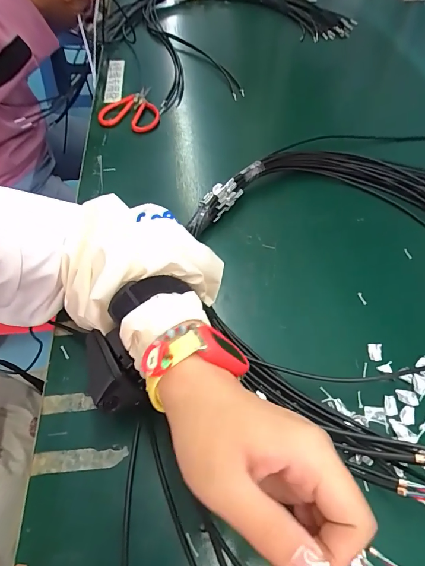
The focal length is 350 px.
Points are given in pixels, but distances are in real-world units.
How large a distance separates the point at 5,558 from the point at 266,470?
0.28m

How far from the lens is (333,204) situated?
42.8 centimetres

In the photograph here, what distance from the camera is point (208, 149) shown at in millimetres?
1421

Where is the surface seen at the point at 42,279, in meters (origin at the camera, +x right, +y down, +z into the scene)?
(-0.136, -0.003, 0.281)

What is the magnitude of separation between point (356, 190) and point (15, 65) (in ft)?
1.77

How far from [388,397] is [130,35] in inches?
32.78

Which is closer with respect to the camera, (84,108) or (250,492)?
(250,492)

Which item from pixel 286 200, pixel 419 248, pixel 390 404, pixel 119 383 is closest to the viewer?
pixel 119 383

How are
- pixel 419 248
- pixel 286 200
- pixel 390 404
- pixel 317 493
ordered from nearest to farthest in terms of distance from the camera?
pixel 317 493, pixel 390 404, pixel 419 248, pixel 286 200

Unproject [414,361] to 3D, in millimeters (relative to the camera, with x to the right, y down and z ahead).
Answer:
(184, 72, 320)

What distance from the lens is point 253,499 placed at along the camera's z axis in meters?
0.15

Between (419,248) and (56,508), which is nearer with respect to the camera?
(56,508)

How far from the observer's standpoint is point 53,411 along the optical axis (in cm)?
29.0

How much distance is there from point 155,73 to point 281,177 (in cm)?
61.1

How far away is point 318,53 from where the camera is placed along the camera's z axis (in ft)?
2.76

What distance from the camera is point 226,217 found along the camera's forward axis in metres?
0.43

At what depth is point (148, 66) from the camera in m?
0.88

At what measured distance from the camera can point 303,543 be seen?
13.9cm

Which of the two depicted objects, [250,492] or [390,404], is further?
[390,404]

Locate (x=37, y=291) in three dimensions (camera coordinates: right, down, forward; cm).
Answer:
(-14.5, 0.7, 29.1)

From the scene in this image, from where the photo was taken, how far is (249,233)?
0.41 metres

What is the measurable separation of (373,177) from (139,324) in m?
0.39

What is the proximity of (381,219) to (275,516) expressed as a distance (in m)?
0.37
